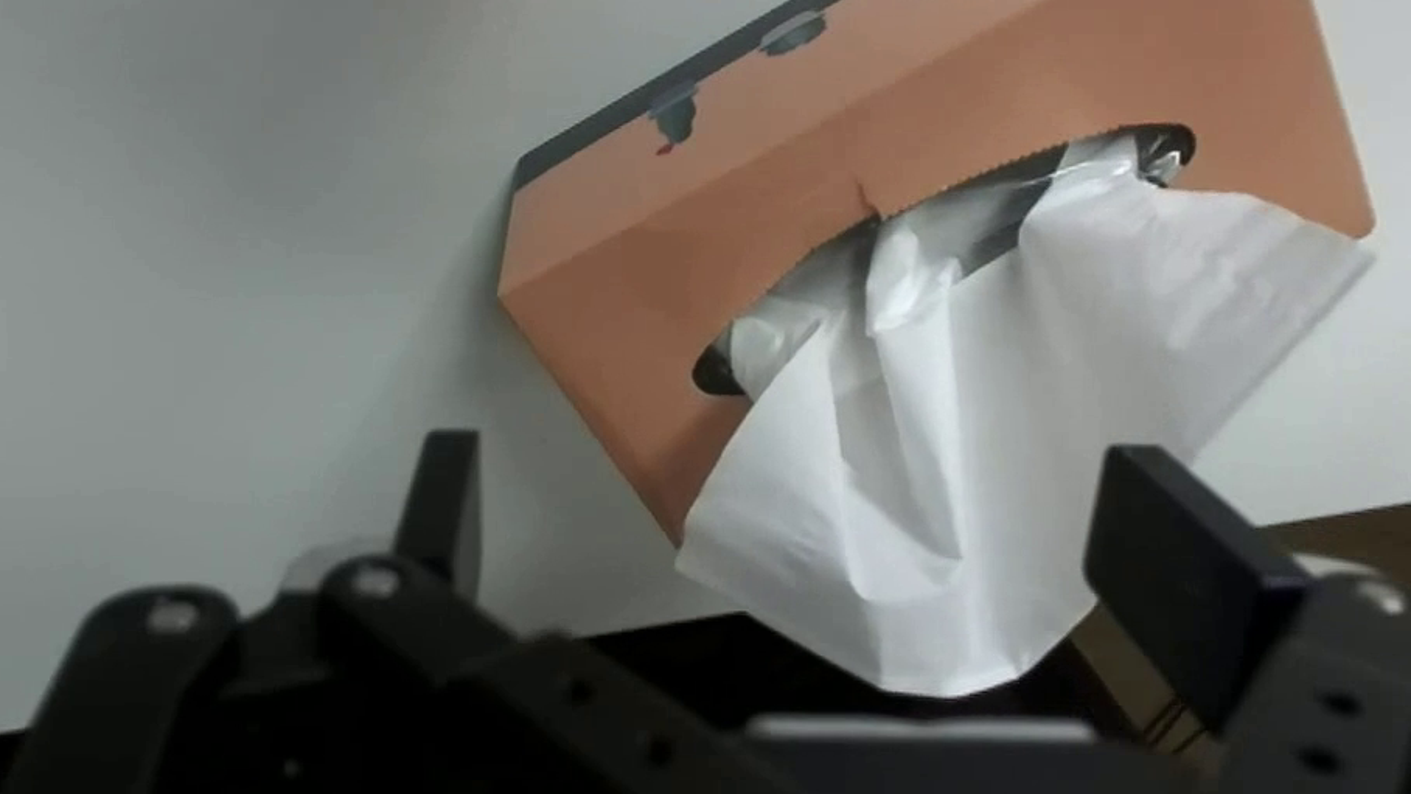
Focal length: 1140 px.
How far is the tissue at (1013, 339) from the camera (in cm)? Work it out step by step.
Actual size ≈ 16.1 cm
Endpoints: (779, 630), (1143, 179)
Size in the image = √((1143 - 779)² + (630 - 179)²) = 580 px
Depth = focal length × actual size / size in the image = 1140 × 16.1 / 580 = 31.6 cm
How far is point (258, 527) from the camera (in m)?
0.558
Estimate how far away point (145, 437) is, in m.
0.532
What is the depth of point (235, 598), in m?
0.581
